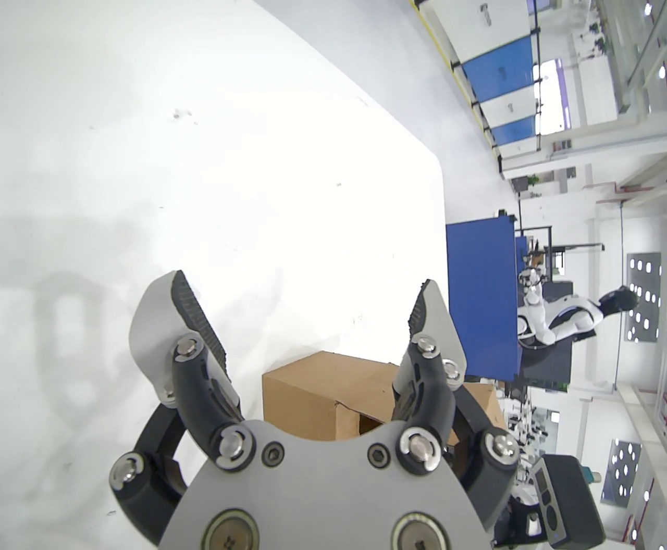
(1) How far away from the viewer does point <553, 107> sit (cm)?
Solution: The depth is 460.0 centimeters.
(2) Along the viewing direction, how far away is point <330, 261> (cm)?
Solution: Roughly 28.2 centimeters from the viewpoint.
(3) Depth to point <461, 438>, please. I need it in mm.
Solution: I'd say 75 millimeters.
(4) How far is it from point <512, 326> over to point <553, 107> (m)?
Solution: About 6.570 meters apart.
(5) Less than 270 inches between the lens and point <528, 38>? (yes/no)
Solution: Yes
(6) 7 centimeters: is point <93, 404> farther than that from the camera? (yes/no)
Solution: Yes
